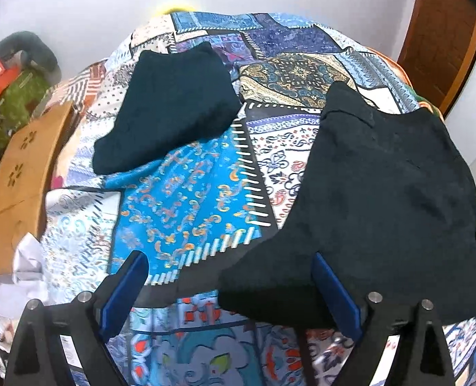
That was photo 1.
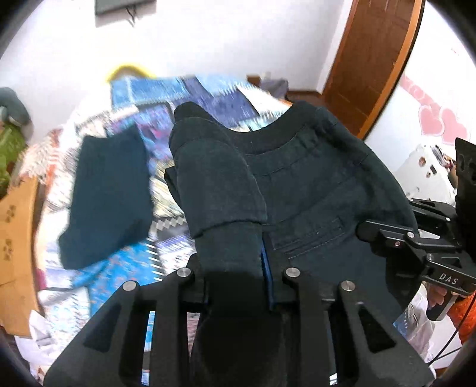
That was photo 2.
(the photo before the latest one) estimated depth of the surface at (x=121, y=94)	0.384 metres
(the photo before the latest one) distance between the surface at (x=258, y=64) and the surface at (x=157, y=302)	0.381 metres
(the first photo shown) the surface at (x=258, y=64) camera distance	0.314 metres
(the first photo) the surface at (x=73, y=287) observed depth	0.182 metres
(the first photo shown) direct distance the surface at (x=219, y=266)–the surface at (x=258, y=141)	0.132 metres
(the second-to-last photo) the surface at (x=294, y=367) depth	0.099 metres
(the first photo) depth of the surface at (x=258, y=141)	0.217 metres
